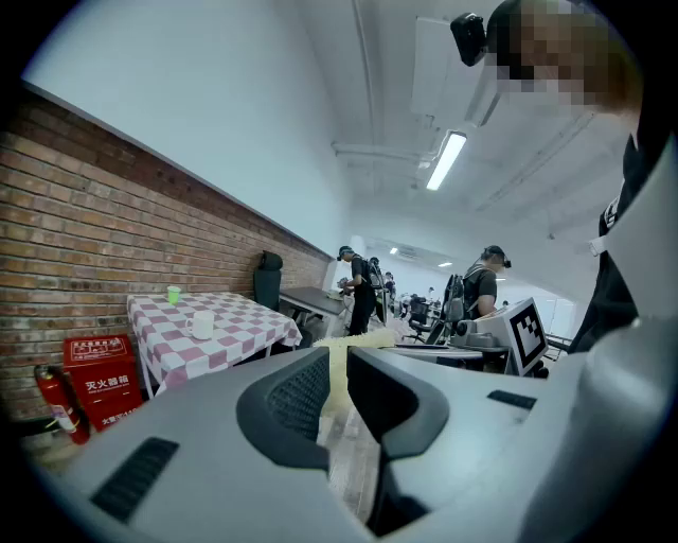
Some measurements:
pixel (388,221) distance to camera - 353.2 cm
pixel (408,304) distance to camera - 415.5 cm
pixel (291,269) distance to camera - 214.4 cm
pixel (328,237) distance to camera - 278.5 cm
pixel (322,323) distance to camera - 333.3 cm
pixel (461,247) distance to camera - 311.1 cm
